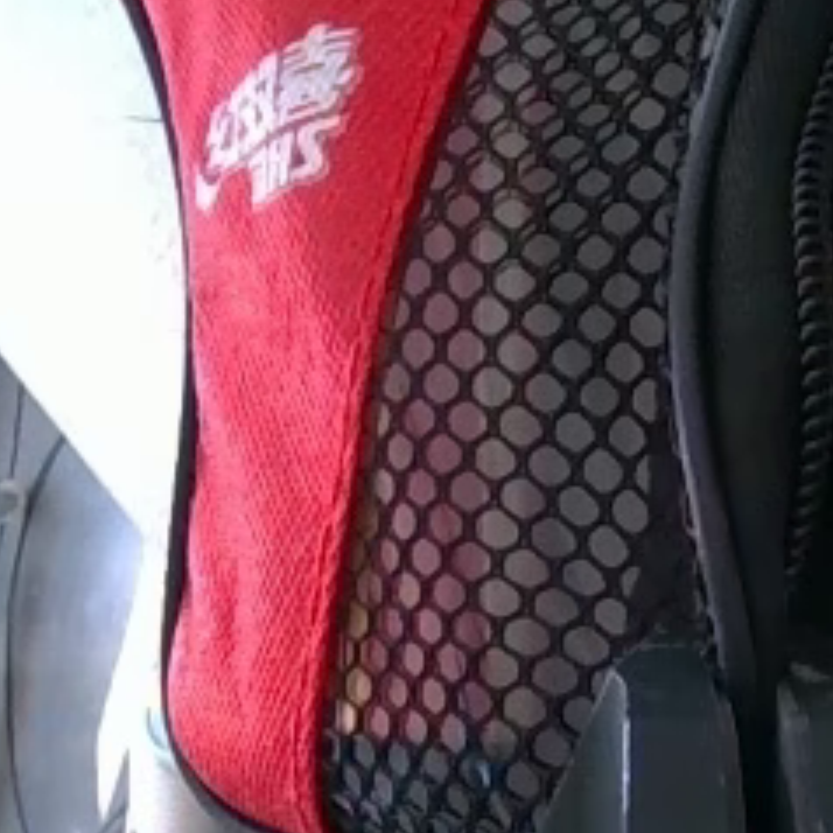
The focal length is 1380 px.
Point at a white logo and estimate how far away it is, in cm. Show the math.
Pixel: (274, 131)
Endpoints: (253, 194), (308, 28)
Span in pixels = sqrt((308 - 253)**2 + (194 - 28)**2) = 175 px
Physical span ~ 1.8 cm
Distance = focal length * physical span / span in pixels = 1380 * 1.8 / 175 = 14.2 cm
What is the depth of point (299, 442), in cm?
13.9
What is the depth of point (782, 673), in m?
0.110
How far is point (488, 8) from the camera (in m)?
0.132
